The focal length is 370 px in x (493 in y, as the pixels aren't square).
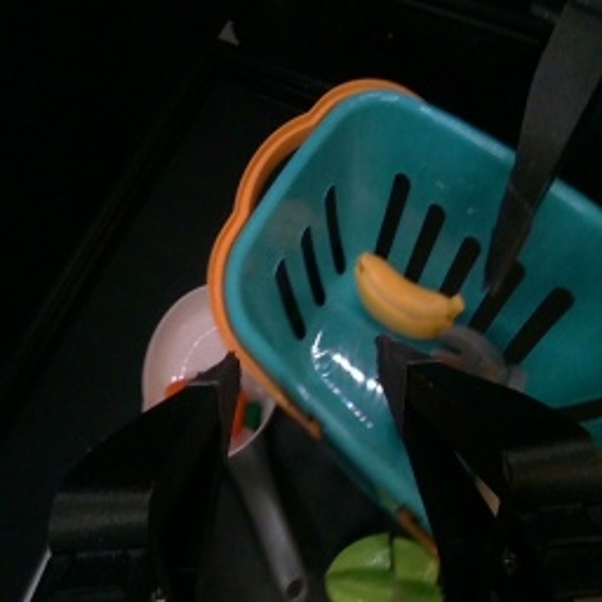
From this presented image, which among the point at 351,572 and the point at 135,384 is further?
the point at 135,384

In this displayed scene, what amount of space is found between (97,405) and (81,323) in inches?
3.18

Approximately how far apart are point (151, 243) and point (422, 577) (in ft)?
1.24

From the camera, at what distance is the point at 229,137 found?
485 millimetres

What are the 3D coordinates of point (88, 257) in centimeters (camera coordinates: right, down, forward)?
(-25.7, -4.2, 43.9)

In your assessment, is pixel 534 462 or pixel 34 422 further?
pixel 34 422

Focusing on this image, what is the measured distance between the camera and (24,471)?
1.178ft

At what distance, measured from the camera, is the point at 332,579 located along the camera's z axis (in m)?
0.26

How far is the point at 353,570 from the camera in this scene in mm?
248

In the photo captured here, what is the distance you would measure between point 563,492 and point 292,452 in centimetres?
26.4

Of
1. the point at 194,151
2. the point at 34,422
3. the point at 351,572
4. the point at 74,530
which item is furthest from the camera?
the point at 194,151

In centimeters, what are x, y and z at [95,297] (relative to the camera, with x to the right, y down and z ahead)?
(-23.8, -0.6, 42.2)

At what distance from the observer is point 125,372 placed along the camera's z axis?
0.39m

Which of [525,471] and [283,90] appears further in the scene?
[283,90]

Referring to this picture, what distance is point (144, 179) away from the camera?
0.48 m

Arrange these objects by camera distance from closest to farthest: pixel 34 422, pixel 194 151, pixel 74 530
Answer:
pixel 74 530, pixel 34 422, pixel 194 151

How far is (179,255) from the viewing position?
1.420 ft

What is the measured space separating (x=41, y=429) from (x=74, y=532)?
0.38 m

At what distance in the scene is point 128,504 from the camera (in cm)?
6.9

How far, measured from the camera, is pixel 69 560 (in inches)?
2.69

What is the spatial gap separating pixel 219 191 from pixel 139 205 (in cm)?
10.3

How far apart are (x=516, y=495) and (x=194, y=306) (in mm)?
351

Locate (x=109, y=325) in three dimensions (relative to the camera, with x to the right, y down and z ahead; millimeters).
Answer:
(-214, 18, 407)
